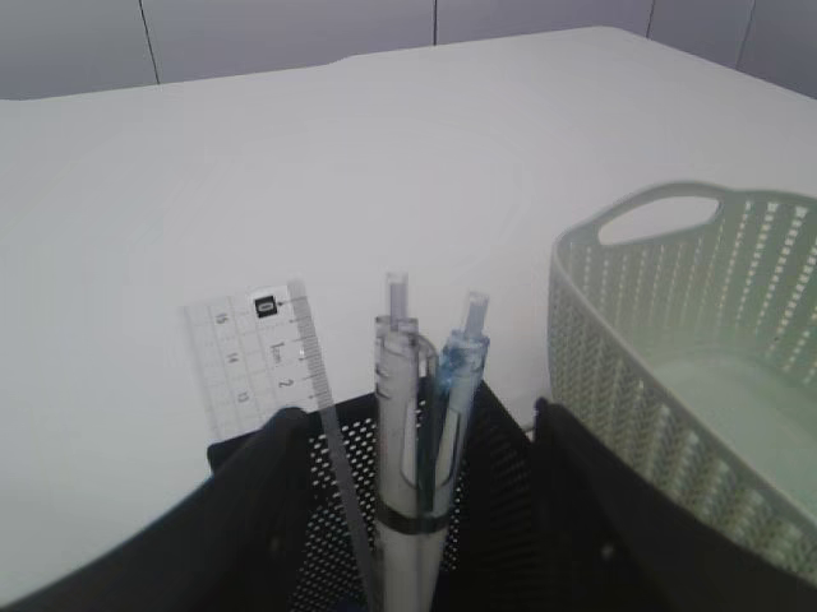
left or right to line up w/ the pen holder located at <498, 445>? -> The pen holder located at <498, 445> lies to the gripper's right.
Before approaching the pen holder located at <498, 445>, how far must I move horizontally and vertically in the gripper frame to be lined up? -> In the gripper's frame, pointing the fingers straight at the pen holder located at <498, 445> calls for a shift of 20 mm to the right and 24 mm down.
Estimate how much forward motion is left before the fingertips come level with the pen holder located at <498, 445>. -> Depth-wise, along the approach, the pen holder located at <498, 445> lies in front of the fingers by 35 mm.
